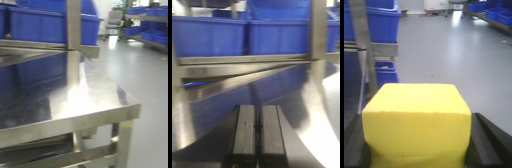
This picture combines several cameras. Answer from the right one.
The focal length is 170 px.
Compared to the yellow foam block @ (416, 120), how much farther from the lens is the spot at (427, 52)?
The front-to-back separation from the yellow foam block @ (416, 120) back to the spot at (427, 52) is 100.5 inches.
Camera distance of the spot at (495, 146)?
From where the picture was taken, the spot at (495, 146) is about 3.3 inches away.
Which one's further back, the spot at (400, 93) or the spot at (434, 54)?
Of the spot at (400, 93) and the spot at (434, 54), the one sitting further away is the spot at (434, 54).
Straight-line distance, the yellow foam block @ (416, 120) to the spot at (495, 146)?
The direct distance between the yellow foam block @ (416, 120) and the spot at (495, 146) works out to 1.5 inches.
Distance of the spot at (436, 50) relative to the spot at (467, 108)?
The vector from the spot at (467, 108) to the spot at (436, 50) has a length of 105.2 inches.
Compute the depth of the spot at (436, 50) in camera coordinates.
The estimated depth of the spot at (436, 50) from the camera is 106.4 inches.
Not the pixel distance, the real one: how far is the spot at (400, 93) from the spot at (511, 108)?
Going straight from the spot at (400, 93) to the spot at (511, 108) covers 63.2 inches.
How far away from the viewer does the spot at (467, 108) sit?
The distance from the camera to the spot at (467, 108) comes out to 3.4 inches.
